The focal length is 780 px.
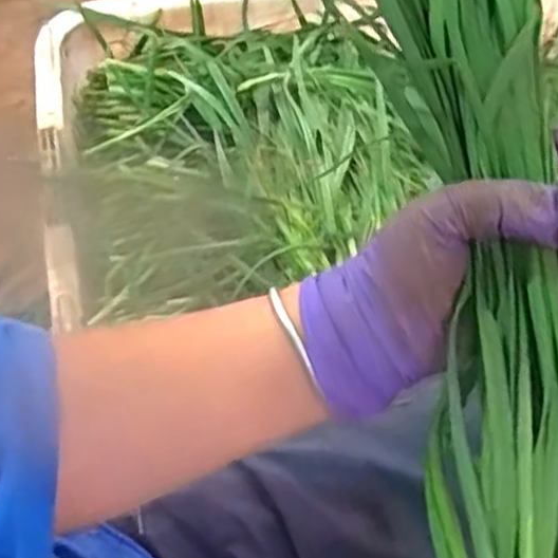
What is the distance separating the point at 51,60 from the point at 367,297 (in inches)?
20.30

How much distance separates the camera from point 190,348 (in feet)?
1.14

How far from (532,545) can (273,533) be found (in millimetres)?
140

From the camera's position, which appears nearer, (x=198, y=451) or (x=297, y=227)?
(x=198, y=451)

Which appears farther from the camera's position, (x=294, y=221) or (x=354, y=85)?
(x=354, y=85)

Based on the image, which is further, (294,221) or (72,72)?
(72,72)

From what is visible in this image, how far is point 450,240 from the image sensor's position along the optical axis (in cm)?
32.5

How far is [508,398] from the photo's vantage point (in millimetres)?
328

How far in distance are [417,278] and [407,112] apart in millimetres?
80

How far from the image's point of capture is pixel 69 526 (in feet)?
1.17

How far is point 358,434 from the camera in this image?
442 millimetres

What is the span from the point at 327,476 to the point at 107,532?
0.12 metres

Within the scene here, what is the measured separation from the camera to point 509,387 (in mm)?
328

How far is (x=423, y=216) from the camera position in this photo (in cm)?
32.4

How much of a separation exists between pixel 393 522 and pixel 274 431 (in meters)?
0.11

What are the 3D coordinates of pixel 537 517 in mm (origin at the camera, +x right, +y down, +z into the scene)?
(106, 97, 321)

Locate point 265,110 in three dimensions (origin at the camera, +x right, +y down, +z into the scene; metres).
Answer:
(-0.012, -0.158, 0.723)

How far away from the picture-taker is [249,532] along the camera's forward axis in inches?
15.96

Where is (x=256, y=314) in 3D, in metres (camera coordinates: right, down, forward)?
(-0.010, 0.015, 0.350)

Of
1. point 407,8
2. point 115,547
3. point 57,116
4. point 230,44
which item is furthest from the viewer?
point 230,44

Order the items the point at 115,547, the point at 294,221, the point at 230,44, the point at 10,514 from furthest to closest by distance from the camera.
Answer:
the point at 230,44
the point at 294,221
the point at 115,547
the point at 10,514

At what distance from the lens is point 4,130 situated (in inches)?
49.18

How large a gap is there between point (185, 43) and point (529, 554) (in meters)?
0.65
